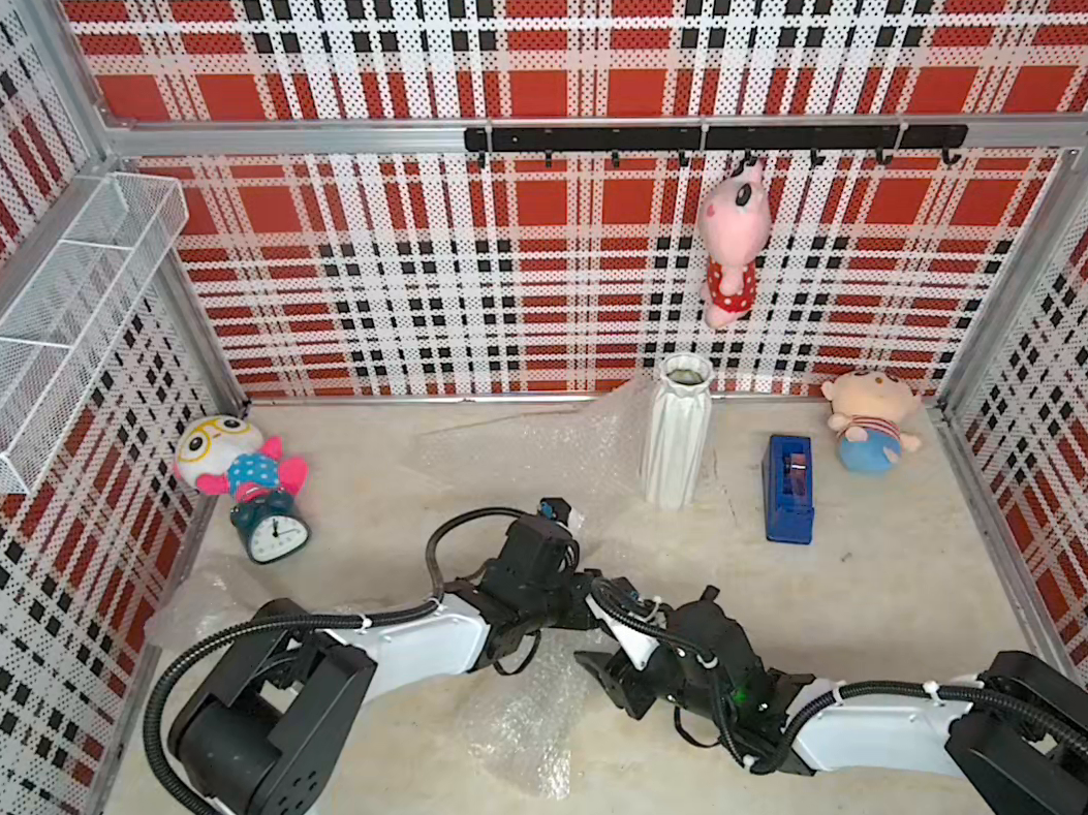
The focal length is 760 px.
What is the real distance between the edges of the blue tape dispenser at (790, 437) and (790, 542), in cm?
15.4
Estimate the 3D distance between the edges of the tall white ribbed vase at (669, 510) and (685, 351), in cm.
23.8
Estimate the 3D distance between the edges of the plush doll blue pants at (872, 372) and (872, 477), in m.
0.163
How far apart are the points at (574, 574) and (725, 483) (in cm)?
38.0
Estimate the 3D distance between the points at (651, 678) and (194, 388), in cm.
84.3
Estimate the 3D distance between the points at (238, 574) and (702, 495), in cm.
64.9
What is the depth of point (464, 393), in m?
1.289
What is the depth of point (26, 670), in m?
0.797
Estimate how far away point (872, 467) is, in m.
1.117
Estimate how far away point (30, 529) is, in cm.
80.6
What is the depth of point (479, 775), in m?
0.863
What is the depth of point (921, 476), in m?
1.131
